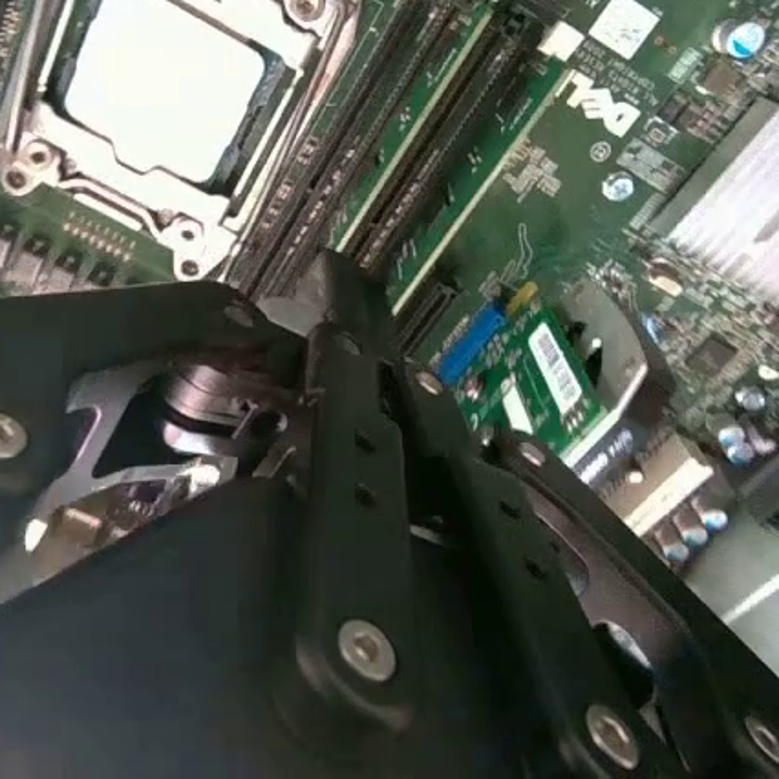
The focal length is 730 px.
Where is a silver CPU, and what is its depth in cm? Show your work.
Position in the image: (165, 74)
Edge pixels: (81, 44), (237, 132)
Apparent size = √((237 - 81)² + (132 - 44)²) = 179 px
Physical size ≈ 4.5 cm
Distance from the camera = focal length · physical size / apparent size = 730 · 4.5 / 179 = 18.4 cm
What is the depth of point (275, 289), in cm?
21.9
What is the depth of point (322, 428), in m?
0.096
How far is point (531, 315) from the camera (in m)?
0.199
